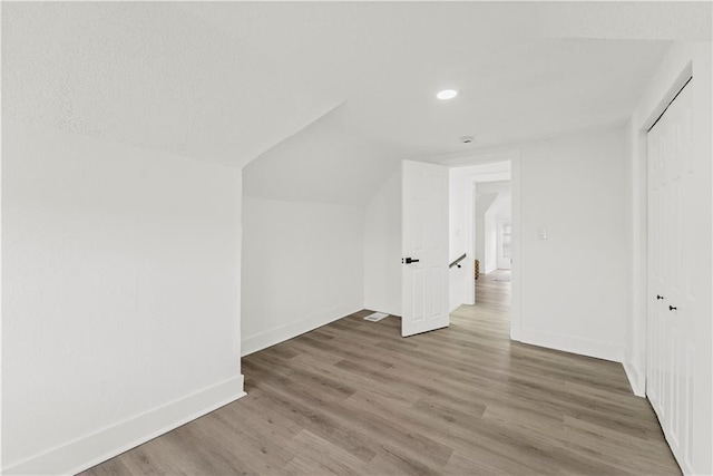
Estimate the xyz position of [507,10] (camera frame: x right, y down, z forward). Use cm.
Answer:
(62, -93, 123)

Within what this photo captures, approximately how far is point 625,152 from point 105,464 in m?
4.59

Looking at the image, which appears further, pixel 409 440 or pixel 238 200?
pixel 238 200

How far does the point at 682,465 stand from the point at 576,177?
7.97 feet

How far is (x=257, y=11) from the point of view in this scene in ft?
4.11

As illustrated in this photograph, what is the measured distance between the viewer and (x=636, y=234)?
2.36 metres

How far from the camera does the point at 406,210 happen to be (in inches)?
141

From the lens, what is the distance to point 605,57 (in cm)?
170

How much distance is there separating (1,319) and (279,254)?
221 cm

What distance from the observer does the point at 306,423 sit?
198 centimetres

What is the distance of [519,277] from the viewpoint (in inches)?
133

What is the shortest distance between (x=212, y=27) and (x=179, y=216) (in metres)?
1.14

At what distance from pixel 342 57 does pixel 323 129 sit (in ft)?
4.33

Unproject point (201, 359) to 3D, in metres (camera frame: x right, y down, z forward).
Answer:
(-1.10, 0.86, 2.11)

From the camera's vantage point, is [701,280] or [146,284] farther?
[146,284]

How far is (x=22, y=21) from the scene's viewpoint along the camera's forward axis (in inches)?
43.9

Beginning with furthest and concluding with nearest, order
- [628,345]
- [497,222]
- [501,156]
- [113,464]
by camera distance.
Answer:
[497,222] → [501,156] → [628,345] → [113,464]

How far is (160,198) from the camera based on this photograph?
6.17ft

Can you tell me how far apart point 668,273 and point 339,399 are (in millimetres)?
2268

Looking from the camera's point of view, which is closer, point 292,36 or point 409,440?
point 292,36

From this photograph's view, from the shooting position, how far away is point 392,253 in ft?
14.6

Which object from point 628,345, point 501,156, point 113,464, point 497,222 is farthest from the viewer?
point 497,222

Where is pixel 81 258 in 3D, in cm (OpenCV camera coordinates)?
(-147, 11, 160)
